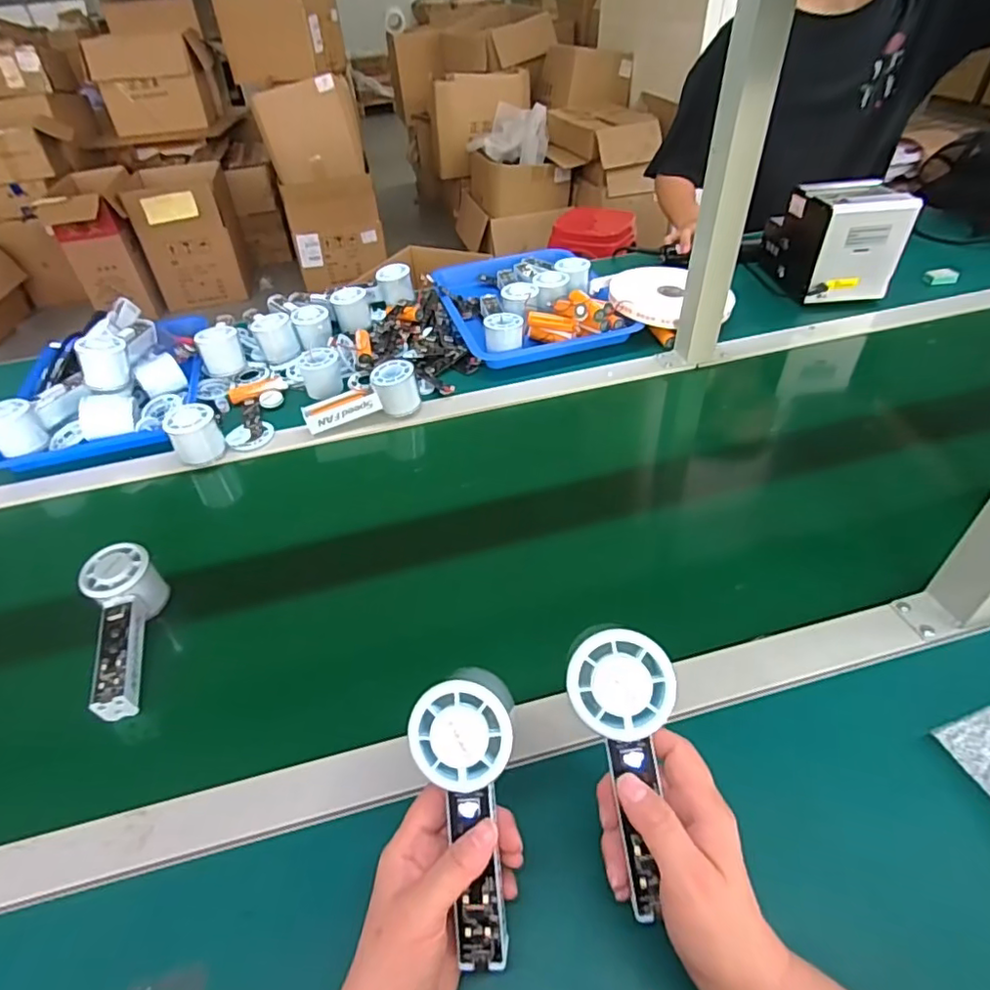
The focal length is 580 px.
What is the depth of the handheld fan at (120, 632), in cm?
51.0
